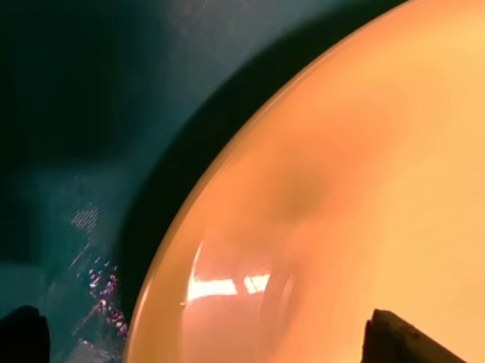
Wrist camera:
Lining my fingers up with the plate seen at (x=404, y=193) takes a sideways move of 5 cm right.
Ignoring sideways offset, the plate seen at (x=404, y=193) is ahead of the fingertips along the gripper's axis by 3 cm.
